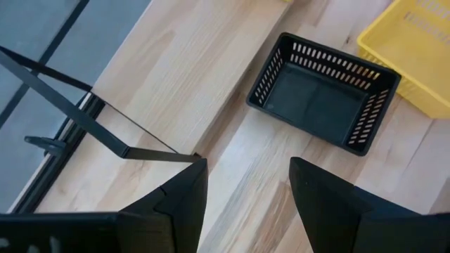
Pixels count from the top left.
1. To move the black basket at (320, 88) to the centre of the picture, should it be slid left or right?
left
2. What sign is the black basket at (320, 88)'s horizontal offset from centre if leftward counts as positive, negative or positive?
negative
